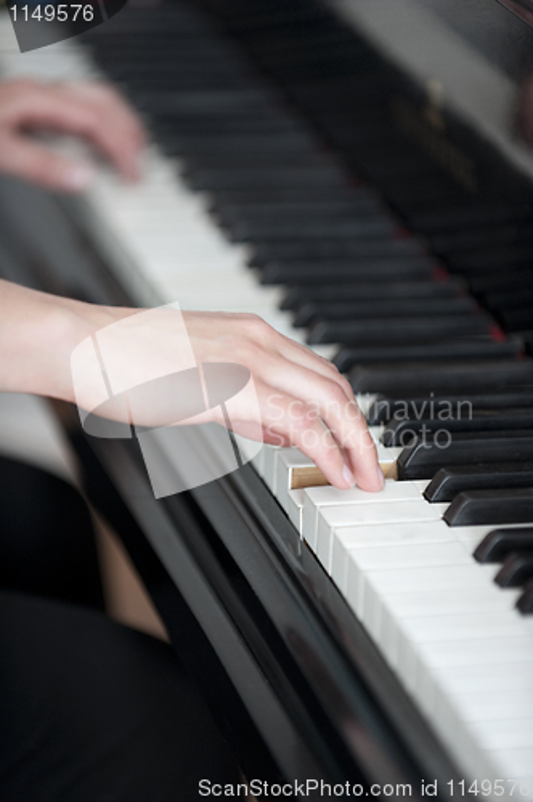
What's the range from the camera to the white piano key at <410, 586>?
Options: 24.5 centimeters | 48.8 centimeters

48.8 centimeters

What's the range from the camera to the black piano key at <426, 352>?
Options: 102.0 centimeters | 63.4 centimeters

63.4 centimeters

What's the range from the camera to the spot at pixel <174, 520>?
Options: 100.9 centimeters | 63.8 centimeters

63.8 centimeters

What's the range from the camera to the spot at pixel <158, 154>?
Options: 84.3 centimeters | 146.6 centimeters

84.3 centimeters

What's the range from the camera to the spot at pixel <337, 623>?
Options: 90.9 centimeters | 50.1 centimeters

50.1 centimeters

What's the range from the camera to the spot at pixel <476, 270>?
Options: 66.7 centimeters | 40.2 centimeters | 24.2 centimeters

66.7 centimeters

